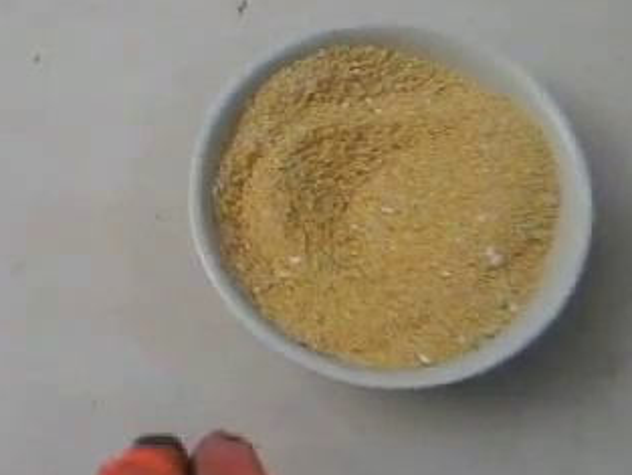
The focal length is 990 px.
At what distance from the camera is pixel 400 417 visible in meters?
0.358

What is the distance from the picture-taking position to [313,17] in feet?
1.320

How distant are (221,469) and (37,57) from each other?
1.030ft

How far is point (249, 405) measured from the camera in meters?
0.353

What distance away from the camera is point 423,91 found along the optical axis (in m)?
0.348

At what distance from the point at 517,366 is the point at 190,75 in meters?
0.164

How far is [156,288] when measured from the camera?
36.2 cm

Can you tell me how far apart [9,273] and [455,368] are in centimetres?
16.4

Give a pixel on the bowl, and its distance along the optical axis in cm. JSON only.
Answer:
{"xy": [392, 205], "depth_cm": 34.1}

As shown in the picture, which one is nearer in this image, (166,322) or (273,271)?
(273,271)

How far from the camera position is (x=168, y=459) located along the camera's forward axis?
10.6cm

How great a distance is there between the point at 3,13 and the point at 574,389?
0.260m

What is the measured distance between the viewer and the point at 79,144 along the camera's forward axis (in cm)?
37.6

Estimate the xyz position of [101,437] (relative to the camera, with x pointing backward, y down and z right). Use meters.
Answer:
(-0.344, 0.071, -0.075)

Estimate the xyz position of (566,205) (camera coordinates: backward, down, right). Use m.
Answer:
(-0.333, -0.010, 0.079)

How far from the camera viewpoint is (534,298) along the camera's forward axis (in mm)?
325

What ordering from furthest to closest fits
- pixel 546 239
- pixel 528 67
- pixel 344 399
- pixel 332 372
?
pixel 528 67
pixel 344 399
pixel 546 239
pixel 332 372

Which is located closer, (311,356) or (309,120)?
(311,356)
